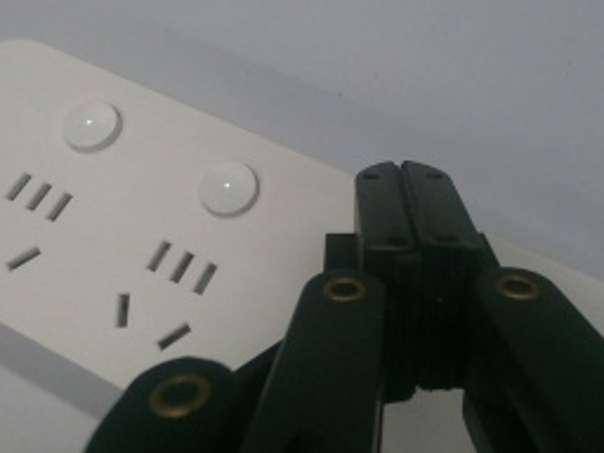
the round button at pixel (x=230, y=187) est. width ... 1.5 cm
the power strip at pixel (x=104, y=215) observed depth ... 12.5 cm
